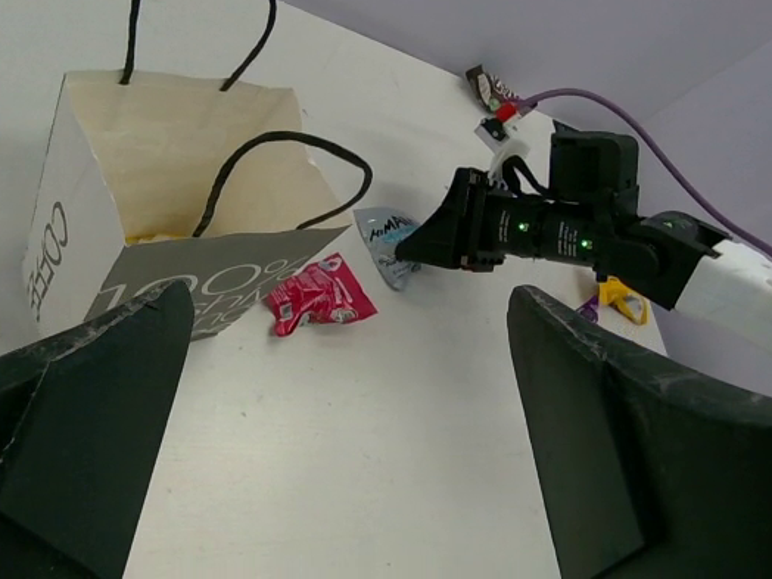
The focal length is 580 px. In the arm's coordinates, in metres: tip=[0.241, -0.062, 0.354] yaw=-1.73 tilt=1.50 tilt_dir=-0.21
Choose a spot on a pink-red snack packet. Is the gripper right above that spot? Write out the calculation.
Pink-red snack packet: pixel (321, 295)
Going straight down, the gripper lands at: (80, 492)
Error right in the image ≈ 0.157 m
Error up in the image ≈ 0.180 m
Image right, in the arm's axes = (cos(yaw), sin(yaw)) = (cos(-1.73), sin(-1.73)) = (-0.159, -0.987)
Image up, in the arm's axes = (-sin(yaw), cos(yaw)) = (0.987, -0.159)
Move = error right × image right + error up × image up = 0.157 × (-0.159, -0.987) + 0.180 × (0.987, -0.159) = (0.153, -0.184) m
Goal = tip + move = (0.241, -0.062) + (0.153, -0.184) = (0.394, -0.246) m
Length of the move = √(0.153² + (-0.184)²) = 0.239 m
Lined up (within 0.02 m)? 0.239 ≥ 0.02, so no
